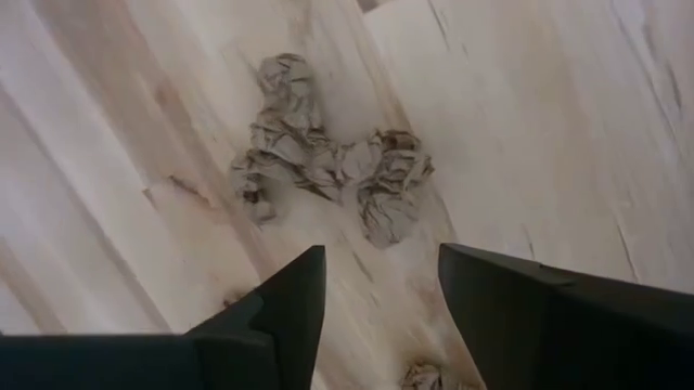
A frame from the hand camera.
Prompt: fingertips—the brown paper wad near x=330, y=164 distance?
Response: 10.9 centimeters.

